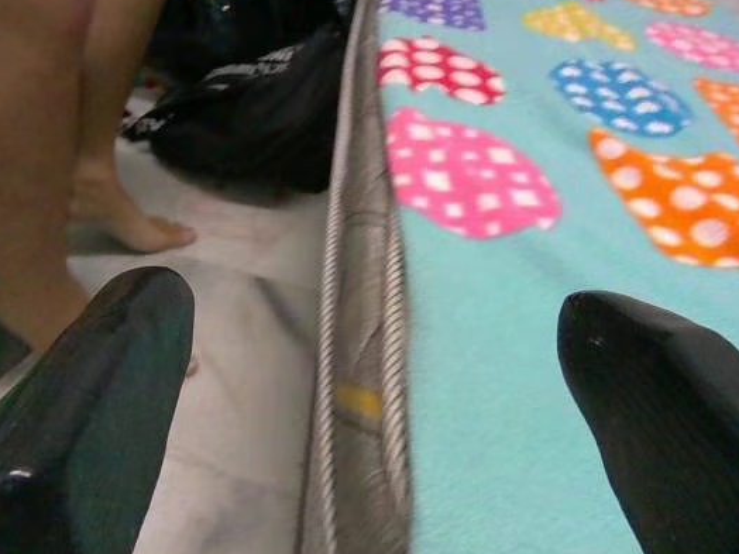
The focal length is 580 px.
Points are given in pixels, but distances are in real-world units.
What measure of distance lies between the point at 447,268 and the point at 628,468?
227mm

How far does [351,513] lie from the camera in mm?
245

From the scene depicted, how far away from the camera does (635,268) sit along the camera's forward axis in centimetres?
33.8

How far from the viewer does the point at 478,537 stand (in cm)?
20.7

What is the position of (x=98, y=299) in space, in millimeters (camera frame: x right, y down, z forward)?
(-40, 3, 84)

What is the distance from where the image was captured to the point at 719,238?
37.3cm

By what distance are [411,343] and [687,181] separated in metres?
0.285

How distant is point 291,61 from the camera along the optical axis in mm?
856

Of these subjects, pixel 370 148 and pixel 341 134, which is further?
pixel 341 134

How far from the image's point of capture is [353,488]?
9.87 inches

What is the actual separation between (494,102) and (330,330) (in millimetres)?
248

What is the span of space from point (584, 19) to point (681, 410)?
715 mm

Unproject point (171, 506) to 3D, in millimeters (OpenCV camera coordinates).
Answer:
(-216, 251, 625)

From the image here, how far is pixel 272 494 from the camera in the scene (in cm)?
65.3

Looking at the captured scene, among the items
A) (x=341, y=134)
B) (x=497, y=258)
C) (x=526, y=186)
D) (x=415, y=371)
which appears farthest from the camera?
(x=341, y=134)

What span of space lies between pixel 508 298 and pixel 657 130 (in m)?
0.286

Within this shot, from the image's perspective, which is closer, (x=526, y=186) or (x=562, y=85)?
(x=526, y=186)

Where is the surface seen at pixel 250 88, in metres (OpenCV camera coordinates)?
(-0.183, -0.291, 0.882)

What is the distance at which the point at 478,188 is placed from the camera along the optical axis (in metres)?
0.372

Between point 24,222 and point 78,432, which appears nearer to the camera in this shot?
point 78,432

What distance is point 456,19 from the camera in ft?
2.004

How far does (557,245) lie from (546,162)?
98mm

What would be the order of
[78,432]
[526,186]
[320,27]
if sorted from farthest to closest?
[320,27] > [526,186] > [78,432]
